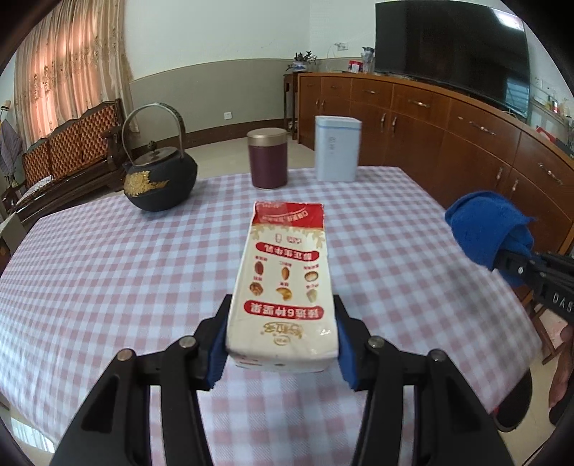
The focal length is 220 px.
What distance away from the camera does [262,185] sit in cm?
38.3

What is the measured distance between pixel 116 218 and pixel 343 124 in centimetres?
46.4

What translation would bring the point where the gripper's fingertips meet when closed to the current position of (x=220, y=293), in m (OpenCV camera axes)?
(-0.064, 0.017, 0.092)

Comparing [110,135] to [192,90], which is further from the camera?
[192,90]

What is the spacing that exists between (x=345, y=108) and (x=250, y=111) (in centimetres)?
130.5

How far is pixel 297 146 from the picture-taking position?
2.020 meters

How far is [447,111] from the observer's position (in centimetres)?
65.1

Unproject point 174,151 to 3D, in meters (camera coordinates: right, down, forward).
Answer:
(-0.185, -0.162, 0.323)

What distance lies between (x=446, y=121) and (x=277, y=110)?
6.716ft

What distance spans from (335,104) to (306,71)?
3.003 feet

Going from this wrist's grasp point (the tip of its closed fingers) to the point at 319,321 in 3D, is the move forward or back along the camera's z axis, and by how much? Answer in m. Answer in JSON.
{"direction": "back", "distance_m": 0.035}

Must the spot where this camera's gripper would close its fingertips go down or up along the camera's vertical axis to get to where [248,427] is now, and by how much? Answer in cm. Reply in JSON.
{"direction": "down", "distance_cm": 10.4}

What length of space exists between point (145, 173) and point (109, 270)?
160 mm

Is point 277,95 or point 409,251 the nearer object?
point 409,251

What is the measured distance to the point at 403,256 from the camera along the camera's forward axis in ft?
0.828

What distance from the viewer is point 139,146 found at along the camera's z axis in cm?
189.4

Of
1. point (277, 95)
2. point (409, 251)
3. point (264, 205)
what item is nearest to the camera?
point (264, 205)

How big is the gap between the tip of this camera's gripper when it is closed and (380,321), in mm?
120

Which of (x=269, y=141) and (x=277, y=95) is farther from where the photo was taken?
(x=277, y=95)

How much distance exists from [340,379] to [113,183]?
6.680 feet

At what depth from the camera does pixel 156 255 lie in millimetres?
266

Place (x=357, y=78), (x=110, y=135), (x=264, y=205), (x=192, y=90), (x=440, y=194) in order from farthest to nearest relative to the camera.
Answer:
(x=192, y=90)
(x=110, y=135)
(x=357, y=78)
(x=440, y=194)
(x=264, y=205)

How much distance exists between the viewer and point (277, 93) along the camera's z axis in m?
2.107

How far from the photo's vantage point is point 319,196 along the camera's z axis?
1.197 ft

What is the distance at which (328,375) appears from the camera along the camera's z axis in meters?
0.154

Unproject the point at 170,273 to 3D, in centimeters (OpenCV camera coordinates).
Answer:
(-13.4, 3.6, 24.2)

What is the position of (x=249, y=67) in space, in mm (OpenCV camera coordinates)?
(-336, -1920, 1786)
